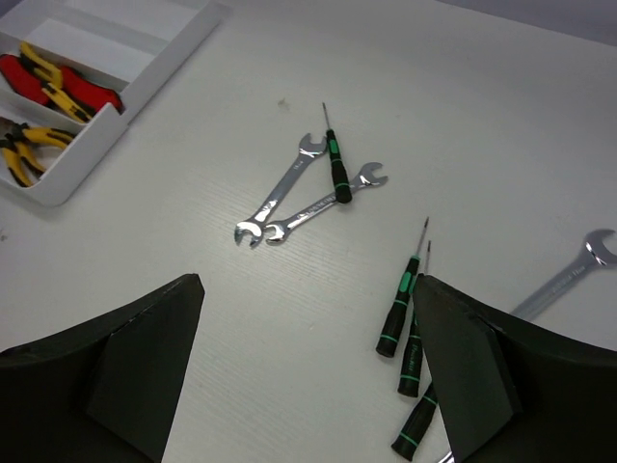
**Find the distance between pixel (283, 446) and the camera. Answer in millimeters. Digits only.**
309

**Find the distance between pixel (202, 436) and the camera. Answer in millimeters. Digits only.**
317

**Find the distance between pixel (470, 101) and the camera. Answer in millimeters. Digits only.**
445

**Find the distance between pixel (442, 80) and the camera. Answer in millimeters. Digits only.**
463

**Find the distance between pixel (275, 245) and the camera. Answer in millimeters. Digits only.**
387

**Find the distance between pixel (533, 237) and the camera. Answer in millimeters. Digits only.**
367

